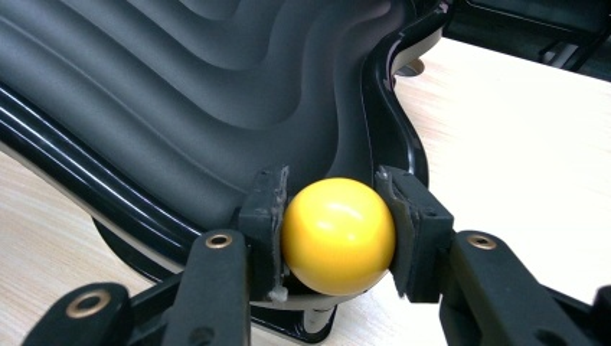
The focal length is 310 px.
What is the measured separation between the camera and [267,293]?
0.079 meters

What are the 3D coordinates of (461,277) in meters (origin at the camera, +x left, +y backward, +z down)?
(-0.033, -0.065, 0.022)

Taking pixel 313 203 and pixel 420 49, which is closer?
pixel 313 203

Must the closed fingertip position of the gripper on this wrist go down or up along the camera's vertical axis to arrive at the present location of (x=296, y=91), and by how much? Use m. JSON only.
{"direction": "up", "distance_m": 0.046}

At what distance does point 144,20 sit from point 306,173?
3.41 inches

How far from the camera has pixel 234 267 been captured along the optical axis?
0.062m

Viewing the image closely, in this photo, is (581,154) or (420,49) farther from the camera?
(581,154)

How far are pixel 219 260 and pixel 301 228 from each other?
26mm

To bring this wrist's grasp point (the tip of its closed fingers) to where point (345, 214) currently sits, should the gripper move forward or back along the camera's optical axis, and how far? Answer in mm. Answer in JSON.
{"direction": "back", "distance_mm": 29}

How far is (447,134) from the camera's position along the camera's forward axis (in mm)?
301

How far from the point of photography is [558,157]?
0.291 m

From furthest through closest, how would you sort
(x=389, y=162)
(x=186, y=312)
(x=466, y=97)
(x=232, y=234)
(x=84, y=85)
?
(x=466, y=97) > (x=389, y=162) > (x=84, y=85) > (x=232, y=234) > (x=186, y=312)

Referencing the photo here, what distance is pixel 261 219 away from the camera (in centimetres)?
7.3

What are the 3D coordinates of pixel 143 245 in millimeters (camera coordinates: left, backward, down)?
(43, -83, 19)

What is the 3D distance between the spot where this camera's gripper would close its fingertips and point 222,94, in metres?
0.056

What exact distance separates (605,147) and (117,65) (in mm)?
406

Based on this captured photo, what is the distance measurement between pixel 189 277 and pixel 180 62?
3.37 inches

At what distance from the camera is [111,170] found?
8.7cm

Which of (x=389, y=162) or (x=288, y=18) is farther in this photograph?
(x=288, y=18)

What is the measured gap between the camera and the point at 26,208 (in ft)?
0.771

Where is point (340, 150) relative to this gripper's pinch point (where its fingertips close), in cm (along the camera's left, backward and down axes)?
(-0.7, -2.6, -1.8)

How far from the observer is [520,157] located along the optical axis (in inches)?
11.35

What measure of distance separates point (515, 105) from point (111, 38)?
367 mm

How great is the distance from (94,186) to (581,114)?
43.2 centimetres

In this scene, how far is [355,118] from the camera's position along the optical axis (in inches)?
6.10

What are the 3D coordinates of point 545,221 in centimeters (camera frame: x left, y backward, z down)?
(-19.5, -25.0, 3.8)

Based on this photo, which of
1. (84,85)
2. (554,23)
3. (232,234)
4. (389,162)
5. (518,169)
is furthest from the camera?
(554,23)
